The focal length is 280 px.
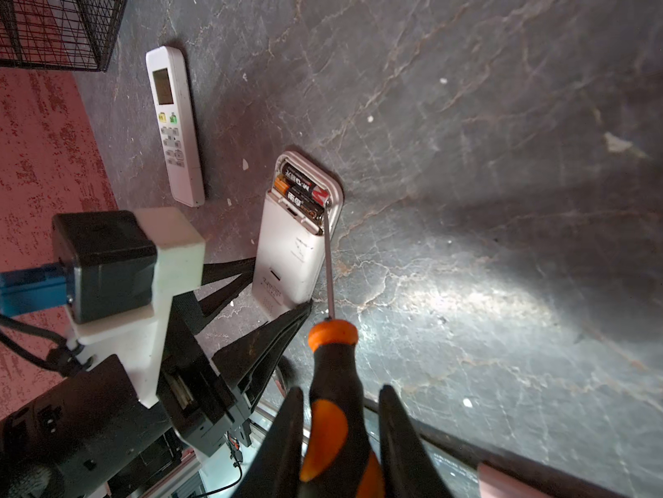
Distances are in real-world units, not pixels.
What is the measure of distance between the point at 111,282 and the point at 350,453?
100 mm

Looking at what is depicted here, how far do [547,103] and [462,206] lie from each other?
44 mm

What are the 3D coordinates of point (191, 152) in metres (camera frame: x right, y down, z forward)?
(-0.132, -0.085, 0.265)

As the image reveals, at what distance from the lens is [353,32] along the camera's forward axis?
13.4cm

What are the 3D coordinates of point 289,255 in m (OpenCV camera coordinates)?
(-0.029, 0.004, 0.192)

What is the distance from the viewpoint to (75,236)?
3.95 inches

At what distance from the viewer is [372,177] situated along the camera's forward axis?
5.89 inches

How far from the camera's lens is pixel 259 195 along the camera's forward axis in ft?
0.742

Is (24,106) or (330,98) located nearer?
(330,98)

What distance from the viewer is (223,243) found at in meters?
0.296

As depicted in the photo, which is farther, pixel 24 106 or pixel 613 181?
pixel 24 106

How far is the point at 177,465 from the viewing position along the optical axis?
0.361 metres

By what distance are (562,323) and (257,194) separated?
0.205 metres

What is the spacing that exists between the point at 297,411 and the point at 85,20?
570 mm

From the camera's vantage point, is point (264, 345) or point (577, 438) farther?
point (264, 345)

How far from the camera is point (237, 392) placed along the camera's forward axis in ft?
0.527

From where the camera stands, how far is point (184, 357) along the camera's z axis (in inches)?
6.41

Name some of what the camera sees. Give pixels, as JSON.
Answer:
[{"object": "orange-and-black screwdriver", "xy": [331, 366]}]
